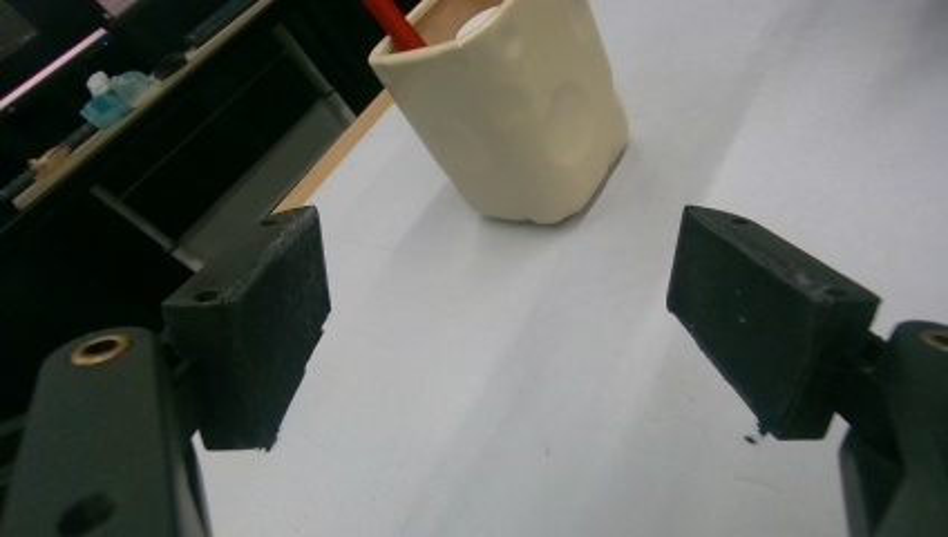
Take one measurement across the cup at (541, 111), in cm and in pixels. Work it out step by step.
Actual span ≈ 11.0 cm
Endpoints: (403, 111), (622, 111)
Span in pixels = 622 - 403 = 219 px
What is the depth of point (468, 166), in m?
0.241
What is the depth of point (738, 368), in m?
0.088
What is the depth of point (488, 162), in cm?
22.9
